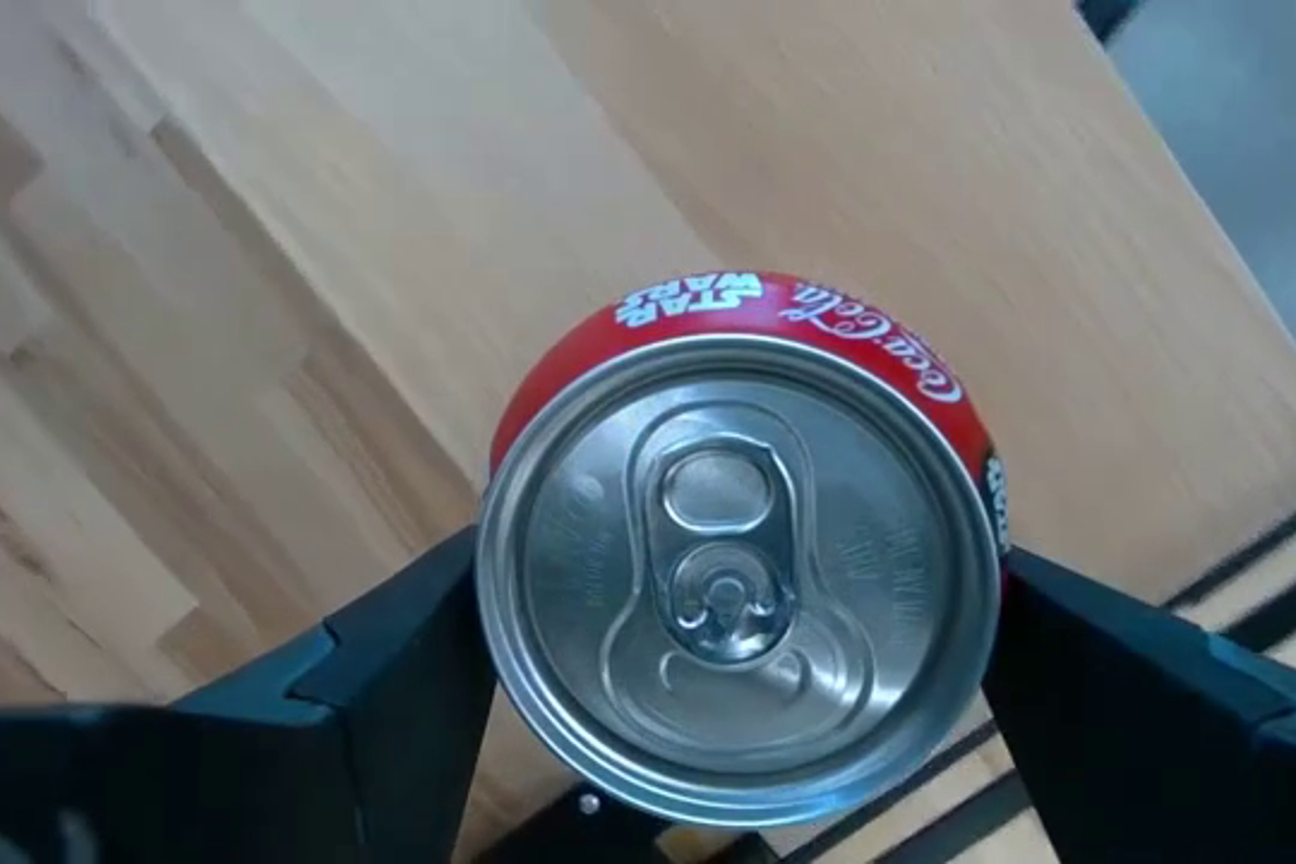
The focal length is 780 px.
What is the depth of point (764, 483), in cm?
8.2
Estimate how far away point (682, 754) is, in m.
0.09
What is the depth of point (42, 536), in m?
0.37
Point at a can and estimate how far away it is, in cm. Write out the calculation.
Position in the image: (745, 538)
Edges: (483, 513), (999, 584)
Size in the image = √((999 - 483)² + (584 - 513)²) = 521 px
Real size ≈ 5.5 cm
Depth = focal length × real size / size in the image = 780 × 5.5 / 521 = 8.2 cm
